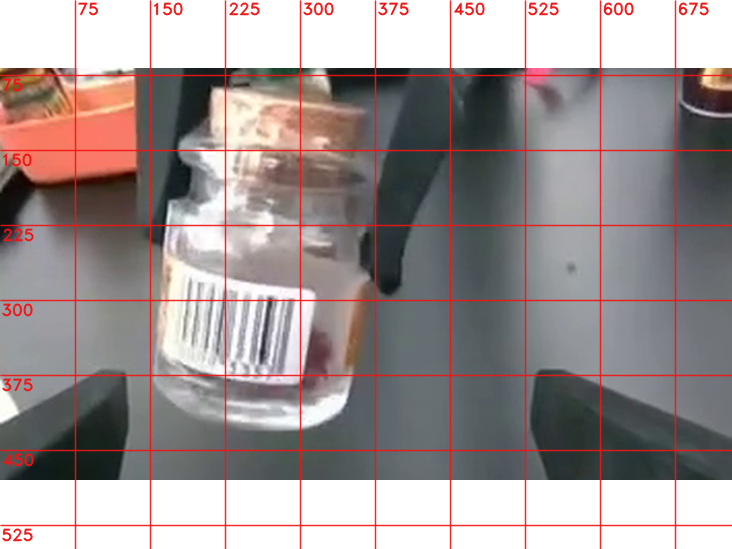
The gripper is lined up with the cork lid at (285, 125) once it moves 0.01 metres left and 0.04 metres up.
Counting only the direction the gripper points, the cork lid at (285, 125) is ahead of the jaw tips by 0.02 metres.
